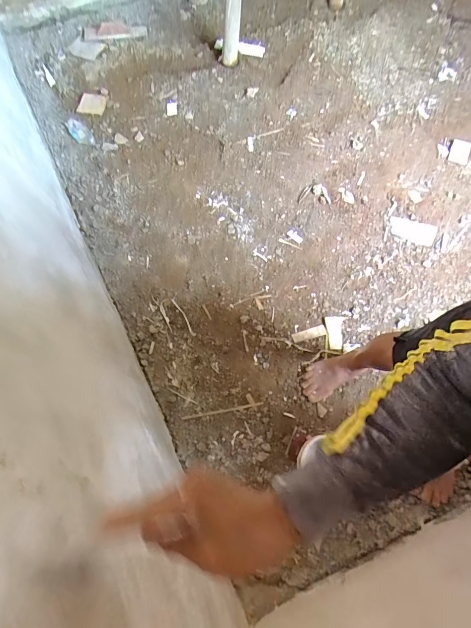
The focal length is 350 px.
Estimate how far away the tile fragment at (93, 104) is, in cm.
161.6
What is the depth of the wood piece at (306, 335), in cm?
124.2
